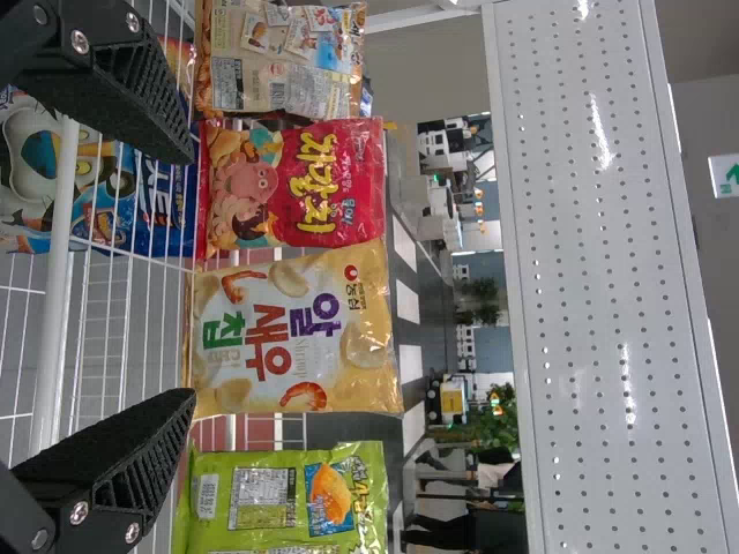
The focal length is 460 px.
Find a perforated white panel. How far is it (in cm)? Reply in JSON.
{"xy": [601, 278], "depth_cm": 47.9}
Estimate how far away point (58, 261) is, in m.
0.35
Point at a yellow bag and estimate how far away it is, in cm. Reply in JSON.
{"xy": [295, 329], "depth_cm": 47.0}
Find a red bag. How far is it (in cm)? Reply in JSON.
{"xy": [295, 186], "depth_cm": 52.0}
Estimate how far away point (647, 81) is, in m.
0.51
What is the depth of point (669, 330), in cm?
45.6
